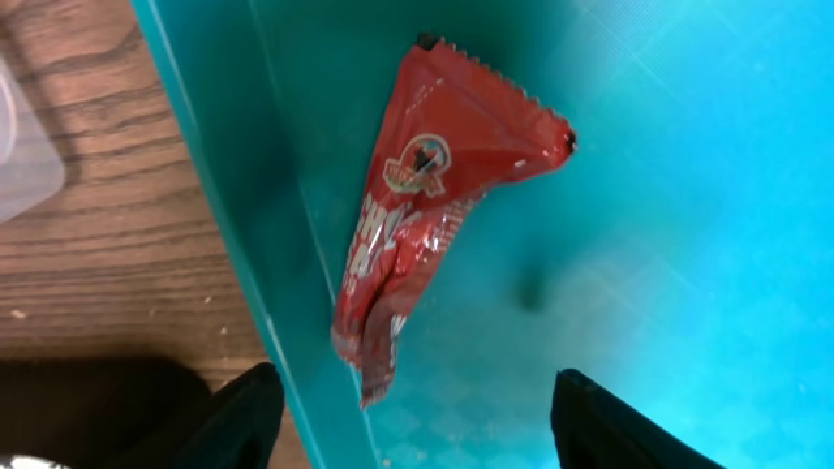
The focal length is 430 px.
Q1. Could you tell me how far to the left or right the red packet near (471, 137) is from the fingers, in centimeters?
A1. 1.0 right

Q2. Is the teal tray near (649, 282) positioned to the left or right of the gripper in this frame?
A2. right

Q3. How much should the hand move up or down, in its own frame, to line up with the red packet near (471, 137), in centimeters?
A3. 5.6 up

